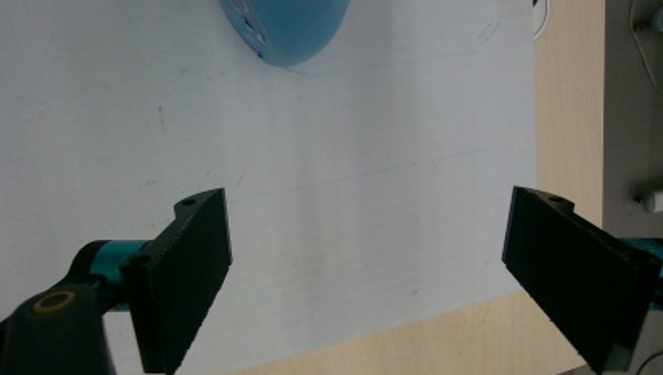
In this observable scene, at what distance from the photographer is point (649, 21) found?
1035mm

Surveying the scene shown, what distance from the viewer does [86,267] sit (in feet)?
0.233

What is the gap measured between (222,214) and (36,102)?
0.555ft

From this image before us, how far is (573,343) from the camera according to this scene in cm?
7.7

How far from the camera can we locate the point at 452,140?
0.260 metres

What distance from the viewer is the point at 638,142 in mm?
1094

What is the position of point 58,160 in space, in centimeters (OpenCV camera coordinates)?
(-15.9, -1.6, 20.1)

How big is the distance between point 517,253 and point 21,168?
0.826 feet

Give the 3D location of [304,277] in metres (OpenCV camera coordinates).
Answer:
(-0.019, 0.064, 0.251)

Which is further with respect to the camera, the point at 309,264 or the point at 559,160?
the point at 559,160

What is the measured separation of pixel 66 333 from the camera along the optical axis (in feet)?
0.164

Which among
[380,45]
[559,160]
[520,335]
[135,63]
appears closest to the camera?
[135,63]

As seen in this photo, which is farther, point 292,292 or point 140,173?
point 292,292

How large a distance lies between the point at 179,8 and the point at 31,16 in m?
0.076

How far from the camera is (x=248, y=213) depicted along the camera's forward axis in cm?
23.3

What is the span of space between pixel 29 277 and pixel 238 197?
0.132 meters

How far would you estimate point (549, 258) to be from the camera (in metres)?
0.084

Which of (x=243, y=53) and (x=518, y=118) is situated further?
(x=518, y=118)

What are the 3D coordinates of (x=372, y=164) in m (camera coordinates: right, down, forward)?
(0.029, -0.016, 0.248)

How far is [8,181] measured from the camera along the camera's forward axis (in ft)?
0.647

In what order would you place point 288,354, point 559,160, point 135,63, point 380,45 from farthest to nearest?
point 559,160 → point 288,354 → point 380,45 → point 135,63

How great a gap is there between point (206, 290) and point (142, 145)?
158mm

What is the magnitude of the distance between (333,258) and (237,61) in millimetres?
147
